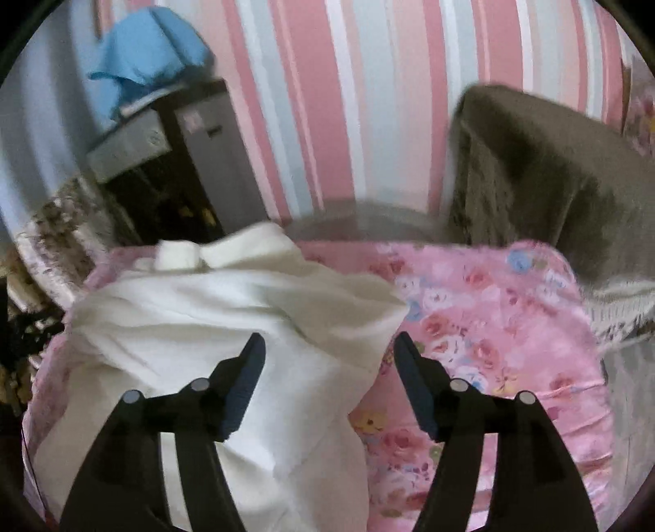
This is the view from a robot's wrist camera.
Can you tell how far the spot at (327,208) is from the camera (millimetres)?
835 mm

Can you tell how far the spot at (243,315) is from the camera (millimetres)?
219 mm

Can you tell how far the spot at (449,415) is from the camera (millimetres)?
62 mm

Can you tell how far the spot at (263,288) is from the camera (millimetres)?
229 mm

Can you tell how far the spot at (517,212) is from the camera (millimetres)?
307 mm

Can you tell how far the spot at (422,222) is from the camera (millimetres)?
727 mm

what is distance of the spot at (363,158) to the camera
Measure in millimetres.
689 mm

Tell me the distance between the spot at (422,222) and the spot at (363,158). Measure in millimetres.
263 mm

